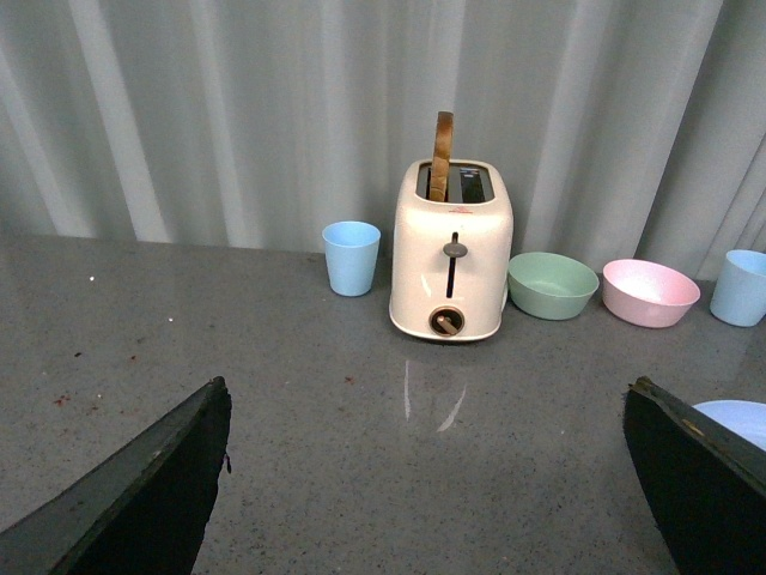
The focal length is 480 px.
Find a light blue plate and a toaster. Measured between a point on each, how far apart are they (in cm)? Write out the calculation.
Light blue plate: pixel (743, 418), depth: about 44.7 cm
Toaster: pixel (453, 242), depth: about 48.7 cm
Offset across the image: about 31.9 cm
Depth offset = 48.7 - 44.7 = 4.0 cm
Total distance = sqrt(offset across the image^2 + depth offset^2) = sqrt(31.9^2 + 4.0^2) = 32.1 cm
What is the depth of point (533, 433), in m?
0.462
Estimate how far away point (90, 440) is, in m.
0.438
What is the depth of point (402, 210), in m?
0.516
